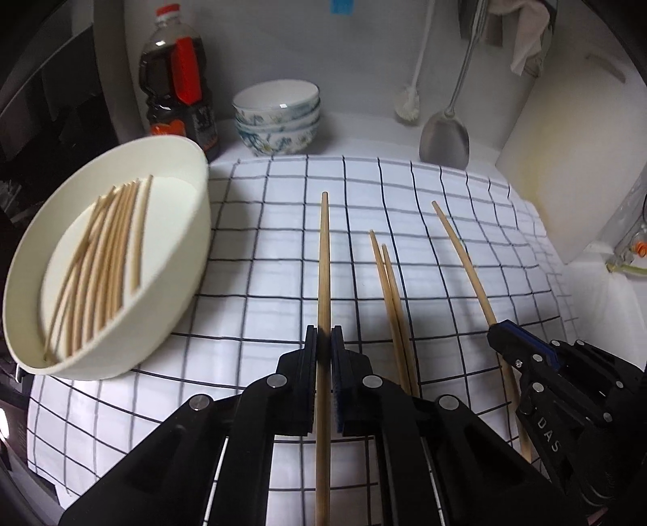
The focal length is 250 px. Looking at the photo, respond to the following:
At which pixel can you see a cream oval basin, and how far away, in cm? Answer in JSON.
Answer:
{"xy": [189, 259], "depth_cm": 16.3}

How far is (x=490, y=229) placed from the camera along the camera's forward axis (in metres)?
0.292

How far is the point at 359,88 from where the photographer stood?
0.325m

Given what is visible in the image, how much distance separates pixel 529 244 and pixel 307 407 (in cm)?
39.6

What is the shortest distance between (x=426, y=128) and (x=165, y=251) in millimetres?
384

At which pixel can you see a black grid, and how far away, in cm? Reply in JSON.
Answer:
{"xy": [258, 263], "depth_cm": 22.9}

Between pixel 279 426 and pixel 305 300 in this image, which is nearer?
pixel 279 426

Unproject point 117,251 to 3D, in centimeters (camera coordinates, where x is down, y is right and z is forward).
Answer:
(-2.0, -21.5, 19.3)

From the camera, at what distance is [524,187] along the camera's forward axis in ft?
1.157

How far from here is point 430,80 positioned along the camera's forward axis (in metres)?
0.297

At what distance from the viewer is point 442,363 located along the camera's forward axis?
7.42 inches

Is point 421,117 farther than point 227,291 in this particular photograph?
Yes

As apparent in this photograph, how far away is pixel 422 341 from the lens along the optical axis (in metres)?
0.200

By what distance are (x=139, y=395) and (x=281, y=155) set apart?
1.046 feet

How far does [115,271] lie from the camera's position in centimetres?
18.1

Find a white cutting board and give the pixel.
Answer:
[566,162]

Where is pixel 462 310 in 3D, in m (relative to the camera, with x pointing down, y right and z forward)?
(0.040, 0.139, 0.220)

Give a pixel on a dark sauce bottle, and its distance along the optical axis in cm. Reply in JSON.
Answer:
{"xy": [178, 89], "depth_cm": 21.6}

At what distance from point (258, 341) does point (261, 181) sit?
0.192m

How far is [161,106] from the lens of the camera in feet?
0.726

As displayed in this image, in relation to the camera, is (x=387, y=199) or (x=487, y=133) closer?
(x=387, y=199)
